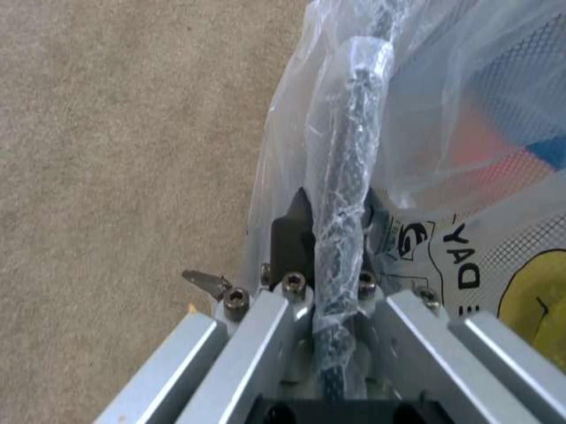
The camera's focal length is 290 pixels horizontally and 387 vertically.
<question>Depth estimate for the spot at (533, 302), please.
A) 21 inches B) 13 inches C) 35 inches D) 8 inches</question>
<answer>D</answer>
<question>Please identify which of the spot at (291, 373) and the spot at (171, 234) is nearest the camera.
A) the spot at (171, 234) B) the spot at (291, 373)</question>
<answer>B</answer>
<question>Relative to the camera, is the spot at (504, 27) nearer than the spot at (542, 321)?
A) No B) Yes</question>
<answer>B</answer>
<question>Tell me if the spot at (482, 225) is farther away than the spot at (106, 170).
A) Yes B) No</question>
<answer>B</answer>
<question>Next, the distance between the spot at (106, 170) and the spot at (542, 321).
A) 30 inches B) 18 inches</question>
<answer>B</answer>
